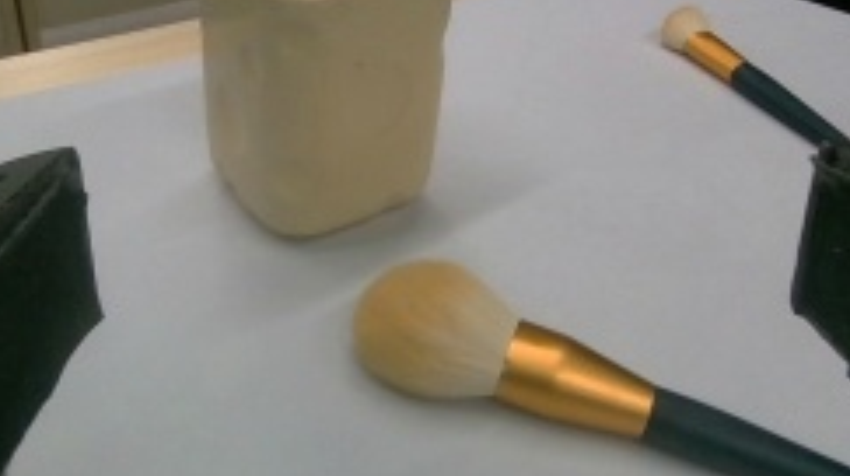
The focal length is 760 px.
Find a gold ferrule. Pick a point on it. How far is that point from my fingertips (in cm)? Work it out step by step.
Where the fingertips would meet: pixel (433, 176), depth ≈ 11.4 cm
Gold ferrule: pixel (561, 383), depth ≈ 23.1 cm
Forward = object depth − fingertip depth = 23.1 − 11.4 = 11.7 cm
Right of the fingertips ≈ 4.9 cm
Down from the fingertips ≈ 7.1 cm
Straight-line distance = √(forward² + right² + down²) = √(11.7² + 4.9² + 7.1²) = 14.5 cm
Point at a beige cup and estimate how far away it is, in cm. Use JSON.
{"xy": [292, 117], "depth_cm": 27.6}
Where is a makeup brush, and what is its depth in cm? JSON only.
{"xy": [445, 344], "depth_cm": 23.3}
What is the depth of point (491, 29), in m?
0.521
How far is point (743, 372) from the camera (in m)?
0.262
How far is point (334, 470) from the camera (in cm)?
22.1
